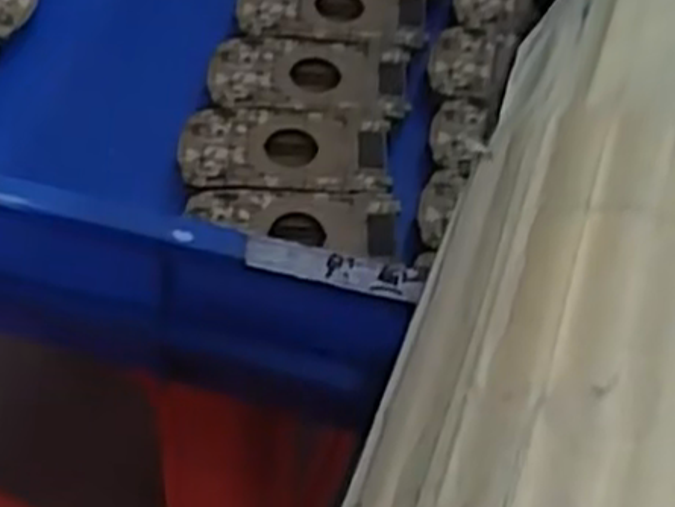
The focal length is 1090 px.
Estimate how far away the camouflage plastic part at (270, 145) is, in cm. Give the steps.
Opposite edges: (177, 151), (387, 154)
Physical size: about 9.8 cm
Size in pixels = sqrt((387 - 177)^2 + (154 - 151)^2) = 210 px
Depth = focal length * physical size / size in pixels = 1090 * 9.8 / 210 = 50.9 cm
